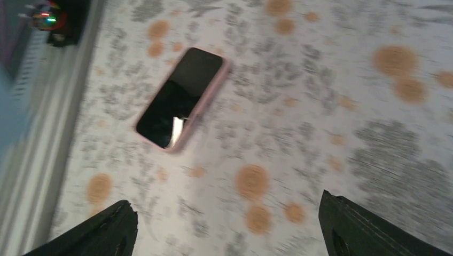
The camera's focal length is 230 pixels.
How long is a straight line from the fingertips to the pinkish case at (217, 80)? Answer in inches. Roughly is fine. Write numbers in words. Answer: Nine inches
